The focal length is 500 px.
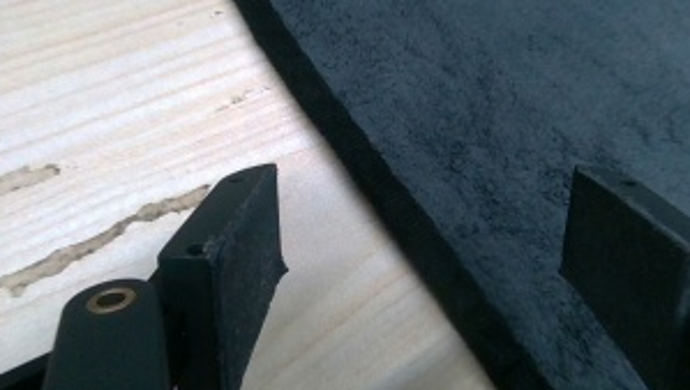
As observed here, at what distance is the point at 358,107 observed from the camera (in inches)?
5.50

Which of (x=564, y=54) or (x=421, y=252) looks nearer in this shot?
(x=421, y=252)

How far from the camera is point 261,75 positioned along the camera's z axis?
144 mm

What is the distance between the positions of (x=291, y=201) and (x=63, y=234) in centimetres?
5.3

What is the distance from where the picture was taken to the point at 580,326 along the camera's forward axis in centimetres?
11.7

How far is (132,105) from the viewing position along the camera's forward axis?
0.449 feet

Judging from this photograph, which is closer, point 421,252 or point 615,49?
point 421,252

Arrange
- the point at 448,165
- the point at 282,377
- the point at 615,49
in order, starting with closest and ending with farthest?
the point at 282,377 < the point at 448,165 < the point at 615,49

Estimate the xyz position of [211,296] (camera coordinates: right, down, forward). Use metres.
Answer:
(-0.018, 0.013, 0.069)

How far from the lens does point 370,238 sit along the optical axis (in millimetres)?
124

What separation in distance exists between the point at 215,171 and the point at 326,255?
0.117ft

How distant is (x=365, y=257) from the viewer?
122mm

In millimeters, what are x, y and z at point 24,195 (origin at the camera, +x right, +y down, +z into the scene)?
(-77, 0, 125)

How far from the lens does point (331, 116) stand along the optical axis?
0.454 ft

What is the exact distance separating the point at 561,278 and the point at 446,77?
0.065 metres

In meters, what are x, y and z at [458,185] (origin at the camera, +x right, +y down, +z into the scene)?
(0.030, -0.003, 0.131)

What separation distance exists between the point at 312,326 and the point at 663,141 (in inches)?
4.50

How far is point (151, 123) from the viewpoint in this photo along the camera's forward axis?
13.4 cm

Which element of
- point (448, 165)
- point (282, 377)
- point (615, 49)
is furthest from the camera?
point (615, 49)

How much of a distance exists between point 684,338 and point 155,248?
10.5 centimetres

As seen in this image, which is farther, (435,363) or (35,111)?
(35,111)

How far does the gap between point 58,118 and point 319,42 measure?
0.073 metres

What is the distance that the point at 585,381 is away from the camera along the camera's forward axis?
0.367ft
